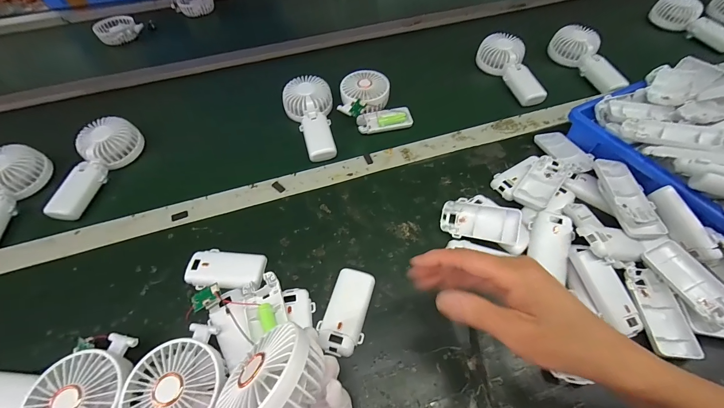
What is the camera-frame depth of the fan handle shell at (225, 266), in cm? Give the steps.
Opposite edges: (185, 269), (265, 270)
Real size across the line of sight ≈ 9.7 cm
Size in the image = √((265 − 185)² + (270 − 269)²) = 80 px
Focal length ≈ 310 px
Distance from the camera = focal length × real size / size in the image = 310 × 9.7 / 80 = 37.6 cm
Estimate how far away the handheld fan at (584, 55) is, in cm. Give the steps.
Opposite edges: (554, 34), (629, 83)
Real size across the line of sight ≈ 18.2 cm
Size in the image = √((629 − 554)² + (83 − 34)²) = 90 px
Distance from the camera = focal length × real size / size in the image = 310 × 18.2 / 90 = 62.7 cm
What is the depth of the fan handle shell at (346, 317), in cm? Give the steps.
Opposite edges: (354, 269), (336, 356)
Real size across the line of sight ≈ 10.1 cm
Size in the image = √((354 − 336)² + (356 − 269)²) = 89 px
Distance from the camera = focal length × real size / size in the image = 310 × 10.1 / 89 = 35.2 cm
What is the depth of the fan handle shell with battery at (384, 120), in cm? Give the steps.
Opposite edges: (357, 125), (412, 116)
Real size across the line of sight ≈ 9.7 cm
Size in the image = √((412 − 357)² + (125 − 116)²) = 56 px
Distance from the camera = focal length × real size / size in the image = 310 × 9.7 / 56 = 53.7 cm
